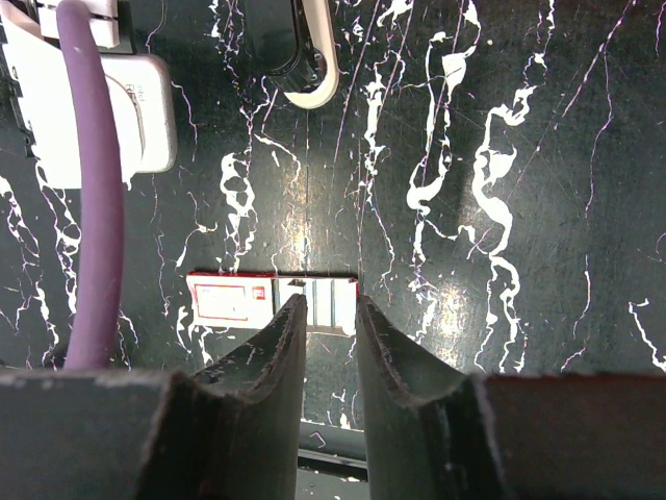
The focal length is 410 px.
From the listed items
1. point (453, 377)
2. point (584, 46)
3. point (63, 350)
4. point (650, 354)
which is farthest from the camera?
point (63, 350)

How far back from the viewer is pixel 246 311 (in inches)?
11.61

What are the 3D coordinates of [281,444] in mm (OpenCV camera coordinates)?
(-12, 41, 88)

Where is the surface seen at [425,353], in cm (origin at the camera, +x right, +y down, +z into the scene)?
(2.0, 2.2, 9.2)

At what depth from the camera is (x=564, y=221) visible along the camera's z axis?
24.1 cm

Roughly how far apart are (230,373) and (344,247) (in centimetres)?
20.2

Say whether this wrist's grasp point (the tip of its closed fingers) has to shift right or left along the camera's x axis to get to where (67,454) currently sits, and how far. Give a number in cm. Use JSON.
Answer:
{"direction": "left", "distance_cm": 1.9}

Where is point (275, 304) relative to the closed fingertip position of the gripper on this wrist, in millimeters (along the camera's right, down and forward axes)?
(-42, 16, 142)

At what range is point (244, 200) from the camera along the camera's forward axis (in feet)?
0.94

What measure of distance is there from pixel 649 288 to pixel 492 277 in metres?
0.09

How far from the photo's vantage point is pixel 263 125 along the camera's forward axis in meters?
0.27

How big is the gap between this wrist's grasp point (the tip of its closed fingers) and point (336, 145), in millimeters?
145

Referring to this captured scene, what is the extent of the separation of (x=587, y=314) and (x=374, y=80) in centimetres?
19.5

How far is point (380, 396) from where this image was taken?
0.266ft

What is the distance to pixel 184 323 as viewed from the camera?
12.77 inches

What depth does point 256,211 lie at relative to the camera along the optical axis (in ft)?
0.94

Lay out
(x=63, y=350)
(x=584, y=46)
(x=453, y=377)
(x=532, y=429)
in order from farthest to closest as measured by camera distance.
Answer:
(x=63, y=350) → (x=584, y=46) → (x=453, y=377) → (x=532, y=429)

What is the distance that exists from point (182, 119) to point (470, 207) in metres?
0.20

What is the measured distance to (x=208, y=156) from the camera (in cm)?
28.6

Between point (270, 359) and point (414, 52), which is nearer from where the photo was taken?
point (270, 359)

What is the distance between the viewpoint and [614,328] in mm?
248

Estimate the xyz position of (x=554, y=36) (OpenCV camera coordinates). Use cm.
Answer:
(11.9, -11.9, 22.1)

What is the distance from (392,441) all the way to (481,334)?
222 mm

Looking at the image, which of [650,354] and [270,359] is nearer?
[270,359]

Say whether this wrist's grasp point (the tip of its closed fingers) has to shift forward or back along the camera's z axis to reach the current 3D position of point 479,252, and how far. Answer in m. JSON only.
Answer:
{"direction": "forward", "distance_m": 0.108}

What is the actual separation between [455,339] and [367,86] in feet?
0.57
